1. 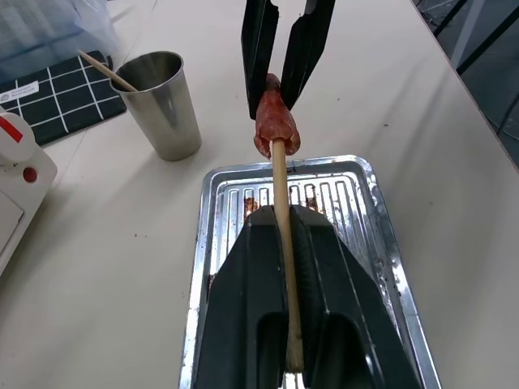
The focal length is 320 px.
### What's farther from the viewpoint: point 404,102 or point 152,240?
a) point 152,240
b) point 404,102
b

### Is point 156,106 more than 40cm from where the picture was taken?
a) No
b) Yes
a

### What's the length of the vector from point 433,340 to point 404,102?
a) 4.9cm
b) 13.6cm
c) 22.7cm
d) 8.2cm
c

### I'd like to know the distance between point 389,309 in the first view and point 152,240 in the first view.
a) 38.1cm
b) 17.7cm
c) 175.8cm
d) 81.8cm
b

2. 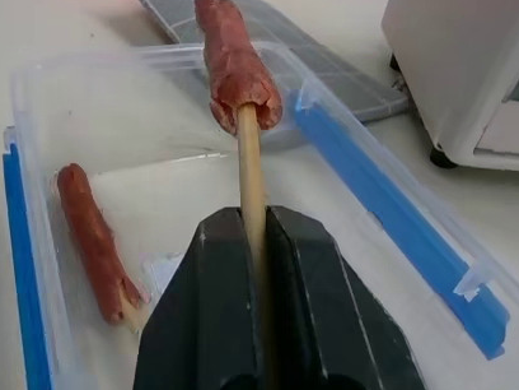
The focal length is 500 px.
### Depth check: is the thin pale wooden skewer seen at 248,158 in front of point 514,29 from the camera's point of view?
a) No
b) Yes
b

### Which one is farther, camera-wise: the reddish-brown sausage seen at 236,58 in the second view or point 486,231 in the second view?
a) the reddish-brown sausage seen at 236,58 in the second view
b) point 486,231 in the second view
b

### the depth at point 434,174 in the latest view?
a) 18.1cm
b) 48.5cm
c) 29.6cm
c

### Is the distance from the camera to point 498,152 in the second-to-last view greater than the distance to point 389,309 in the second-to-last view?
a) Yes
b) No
a

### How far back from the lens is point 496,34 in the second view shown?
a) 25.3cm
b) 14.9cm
a

